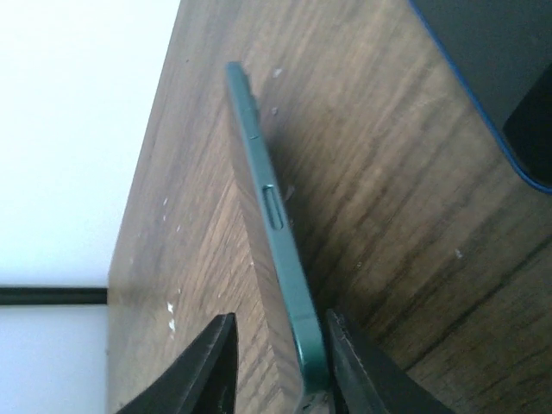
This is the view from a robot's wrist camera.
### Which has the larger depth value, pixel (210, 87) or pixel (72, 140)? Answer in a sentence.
It's pixel (72, 140).

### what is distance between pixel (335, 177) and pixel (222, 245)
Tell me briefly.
About 11.1 centimeters, straight-line.

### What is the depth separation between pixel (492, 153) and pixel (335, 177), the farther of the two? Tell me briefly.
Just about 5.2 centimeters.

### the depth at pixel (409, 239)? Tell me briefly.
Maybe 10.5 centimeters.

